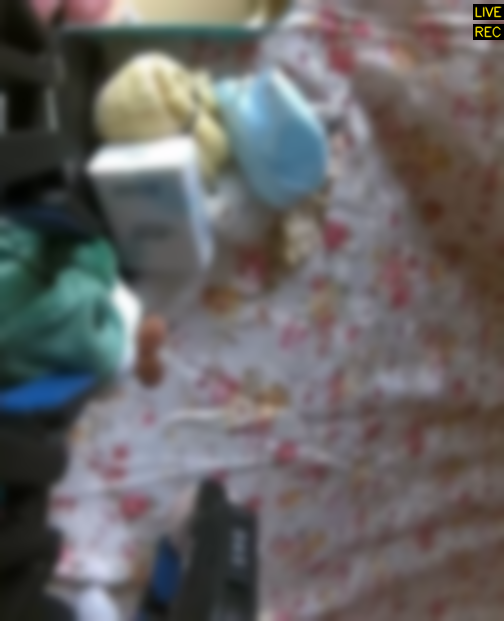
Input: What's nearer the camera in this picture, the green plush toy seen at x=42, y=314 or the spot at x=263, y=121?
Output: The green plush toy seen at x=42, y=314.
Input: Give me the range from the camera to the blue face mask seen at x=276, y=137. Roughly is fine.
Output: 22 cm.
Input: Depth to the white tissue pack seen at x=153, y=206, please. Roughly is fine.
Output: 22 cm.
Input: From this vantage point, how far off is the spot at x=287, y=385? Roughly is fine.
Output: 35 cm.
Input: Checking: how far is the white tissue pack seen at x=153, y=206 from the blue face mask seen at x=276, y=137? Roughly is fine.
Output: 7 cm.
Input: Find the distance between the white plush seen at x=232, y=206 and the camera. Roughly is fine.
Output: 26 cm.
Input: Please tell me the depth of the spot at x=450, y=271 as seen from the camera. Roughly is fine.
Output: 44 cm.
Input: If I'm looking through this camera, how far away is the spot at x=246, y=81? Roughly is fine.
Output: 23 cm.
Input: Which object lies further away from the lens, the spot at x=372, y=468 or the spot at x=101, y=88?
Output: The spot at x=372, y=468.
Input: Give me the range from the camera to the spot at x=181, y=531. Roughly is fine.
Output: 24 cm.
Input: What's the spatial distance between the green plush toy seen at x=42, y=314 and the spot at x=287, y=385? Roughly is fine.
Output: 26 cm.
